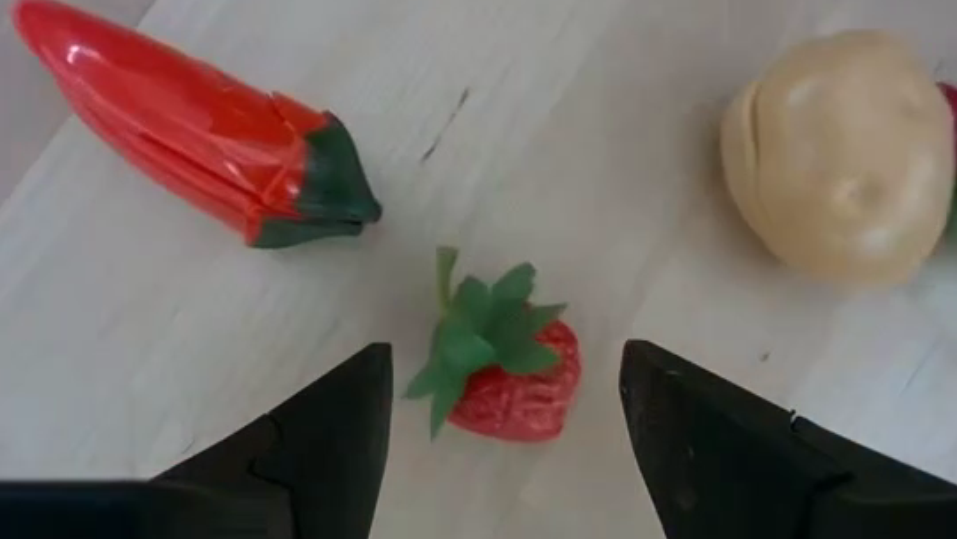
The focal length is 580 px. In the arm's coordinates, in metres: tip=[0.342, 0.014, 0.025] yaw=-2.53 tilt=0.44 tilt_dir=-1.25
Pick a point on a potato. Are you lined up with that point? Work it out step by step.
Potato: at (842, 153)
Where the gripper would land: (493, 368)
Gap right in the image ≈ 0.071 m
Gap up in the image ≈ 0.043 m
Image right, in the arm's axes = (cos(yaw), sin(yaw)) = (cos(-2.53), sin(-2.53)) = (-0.819, -0.574)
Image up, in the arm's axes = (-sin(yaw), cos(yaw)) = (0.574, -0.819)
Move = gap right * image right + gap up * image up = 0.071 * (-0.819, -0.574) + 0.043 * (0.574, -0.819) = (-0.033, -0.076) m
Target = tip + move = (0.342, 0.014) + (-0.033, -0.076) = (0.309, -0.062) m
Length of the move = sqrt((-0.033)^2 + (-0.076)^2) = 0.083 m
Lined up (within 0.02 m)? 0.083 >= 0.02, so no
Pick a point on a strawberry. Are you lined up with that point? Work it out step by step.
Strawberry: at (509, 360)
Where the gripper would land: (493, 368)
Gap right in the image ≈ 0.003 m
Gap up in the image ≈ 0.001 m
Image right, in the arm's axes = (cos(yaw), sin(yaw)) = (cos(-2.53), sin(-2.53)) = (-0.819, -0.574)
Image up, in the arm's axes = (-sin(yaw), cos(yaw)) = (0.574, -0.819)
Move = gap right * image right + gap up * image up = 0.003 * (-0.819, -0.574) + 0.001 * (0.574, -0.819) = (-0.002, -0.003) m
Target = tip + move = (0.342, 0.014) + (-0.002, -0.003) = (0.340, 0.011) m
Length of the move = sqrt((-0.002)^2 + (-0.003)^2) = 0.004 m
Lined up (within 0.02 m)? 0.004 < 0.02, so yes
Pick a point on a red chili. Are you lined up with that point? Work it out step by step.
Red chili: at (188, 121)
Where the gripper would land: (493, 368)
Gap right in the image ≈ -0.057 m
Gap up in the image ≈ 0.046 m
Image right, in the arm's axes = (cos(yaw), sin(yaw)) = (cos(-2.53), sin(-2.53)) = (-0.819, -0.574)
Image up, in the arm's axes = (-sin(yaw), cos(yaw)) = (0.574, -0.819)
Move = gap right * image right + gap up * image up = -0.057 * (-0.819, -0.574) + 0.046 * (0.574, -0.819) = (0.073, -0.005) m
Target = tip + move = (0.342, 0.014) + (0.073, -0.005) = (0.415, 0.009) m
Length of the move = sqrt(0.073^2 + (-0.005)^2) = 0.073 m
Lined up (within 0.02 m)? 0.073 >= 0.02, so no
